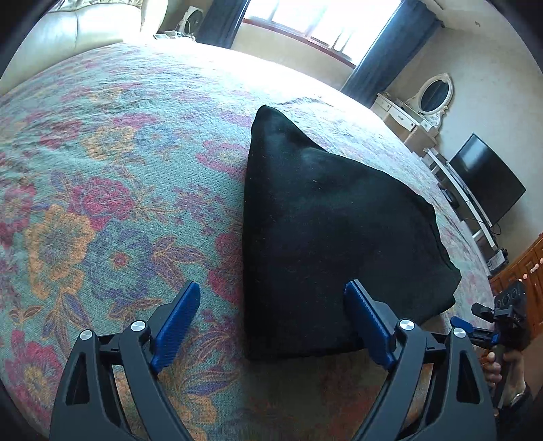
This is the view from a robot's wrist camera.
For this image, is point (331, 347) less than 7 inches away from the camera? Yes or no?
Yes
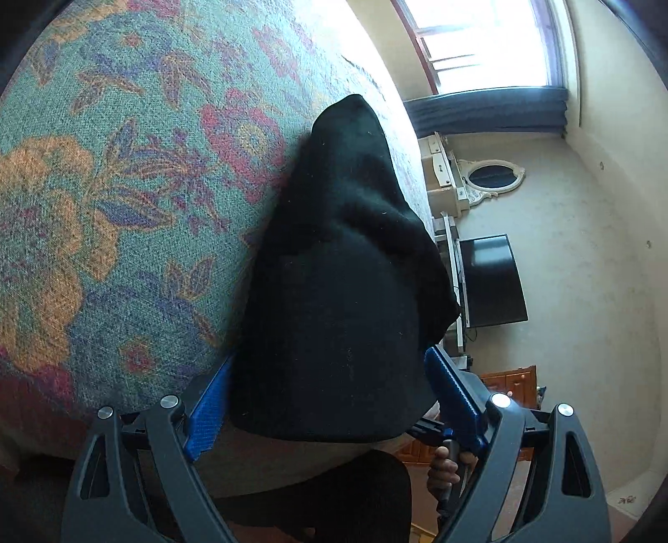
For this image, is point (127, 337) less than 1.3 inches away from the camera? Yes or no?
No
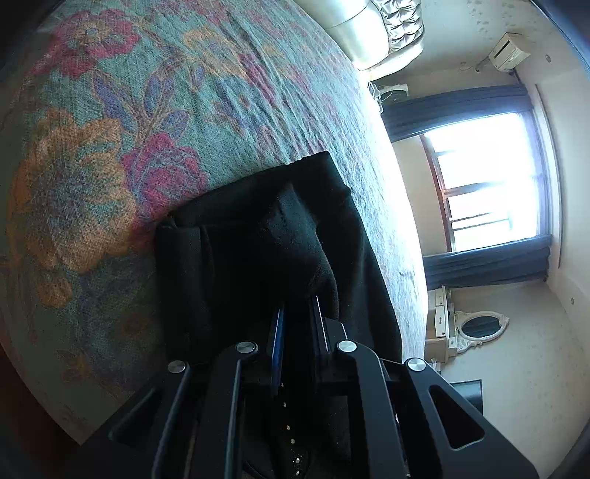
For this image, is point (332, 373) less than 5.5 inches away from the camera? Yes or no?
Yes
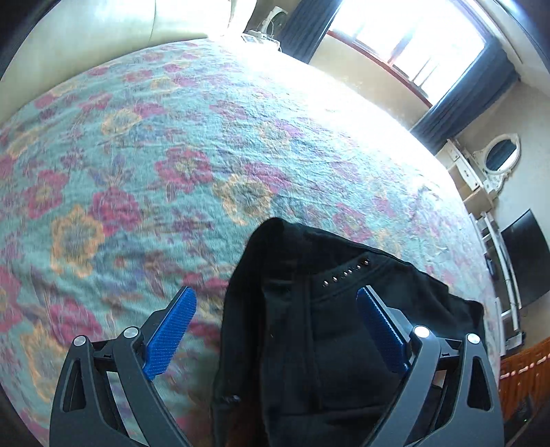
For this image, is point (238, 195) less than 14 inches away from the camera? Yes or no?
Yes
